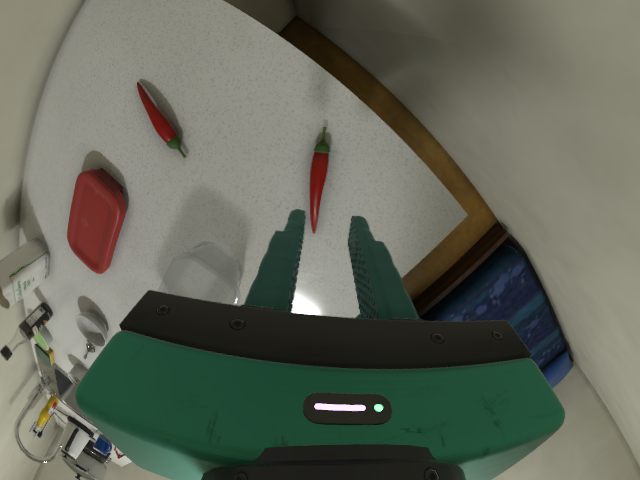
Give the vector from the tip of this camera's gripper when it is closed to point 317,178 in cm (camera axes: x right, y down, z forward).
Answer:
(-0.8, -5.3, 6.3)

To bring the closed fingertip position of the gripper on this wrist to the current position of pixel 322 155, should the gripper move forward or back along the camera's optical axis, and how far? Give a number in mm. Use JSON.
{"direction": "forward", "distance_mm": 57}

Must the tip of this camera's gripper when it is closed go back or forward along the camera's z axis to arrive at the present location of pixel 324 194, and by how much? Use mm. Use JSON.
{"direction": "forward", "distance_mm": 91}

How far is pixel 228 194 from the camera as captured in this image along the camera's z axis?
299 mm

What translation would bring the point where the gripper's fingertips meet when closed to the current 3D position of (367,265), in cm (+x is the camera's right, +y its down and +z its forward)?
(1.8, 2.3, -7.4)

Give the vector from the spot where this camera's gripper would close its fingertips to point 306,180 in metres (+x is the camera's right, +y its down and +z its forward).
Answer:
(-0.020, -0.056, 0.084)

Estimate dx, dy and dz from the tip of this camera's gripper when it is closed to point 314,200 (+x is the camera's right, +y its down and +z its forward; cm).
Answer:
(-1.1, -3.2, 7.4)

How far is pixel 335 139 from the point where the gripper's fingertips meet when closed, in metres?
0.117

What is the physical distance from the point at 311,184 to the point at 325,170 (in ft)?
0.068

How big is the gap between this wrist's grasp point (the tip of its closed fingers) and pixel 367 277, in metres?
0.086

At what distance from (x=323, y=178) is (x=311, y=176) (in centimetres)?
1.3

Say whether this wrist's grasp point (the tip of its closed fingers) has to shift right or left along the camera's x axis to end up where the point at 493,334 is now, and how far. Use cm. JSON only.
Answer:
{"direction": "right", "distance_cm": 5.2}

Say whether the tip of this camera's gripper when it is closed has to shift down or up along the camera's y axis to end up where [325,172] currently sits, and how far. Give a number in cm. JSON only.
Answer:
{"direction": "up", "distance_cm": 5.9}

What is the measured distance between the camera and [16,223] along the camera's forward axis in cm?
30.4

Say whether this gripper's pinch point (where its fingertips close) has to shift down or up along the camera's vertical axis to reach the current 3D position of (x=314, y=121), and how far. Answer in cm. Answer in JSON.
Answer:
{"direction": "up", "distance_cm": 11.4}

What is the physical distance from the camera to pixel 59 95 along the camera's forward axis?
0.226 m

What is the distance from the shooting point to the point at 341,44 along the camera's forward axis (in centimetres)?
89.3

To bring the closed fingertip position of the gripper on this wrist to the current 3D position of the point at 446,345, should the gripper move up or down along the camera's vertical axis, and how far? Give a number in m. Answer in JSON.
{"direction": "down", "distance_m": 0.041}

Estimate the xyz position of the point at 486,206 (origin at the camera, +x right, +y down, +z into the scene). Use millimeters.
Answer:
(878, -177, 1234)

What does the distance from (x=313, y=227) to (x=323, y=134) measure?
0.104m
